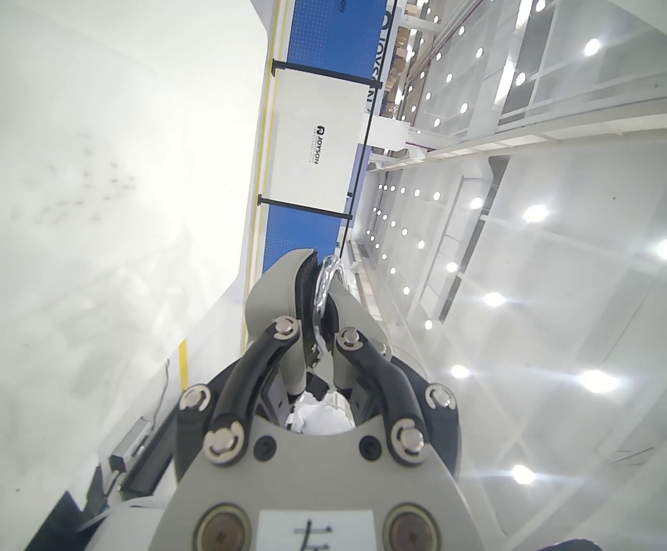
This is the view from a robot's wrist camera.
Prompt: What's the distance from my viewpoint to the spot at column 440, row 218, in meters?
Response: 9.845 m

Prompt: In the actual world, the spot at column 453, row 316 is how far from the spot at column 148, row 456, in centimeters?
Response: 916.6 cm

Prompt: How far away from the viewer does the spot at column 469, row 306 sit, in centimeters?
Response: 820.9 cm

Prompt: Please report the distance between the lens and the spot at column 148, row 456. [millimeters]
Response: 1551 mm

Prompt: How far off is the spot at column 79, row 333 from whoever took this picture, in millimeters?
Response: 228 mm

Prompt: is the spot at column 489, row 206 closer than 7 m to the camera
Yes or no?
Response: no

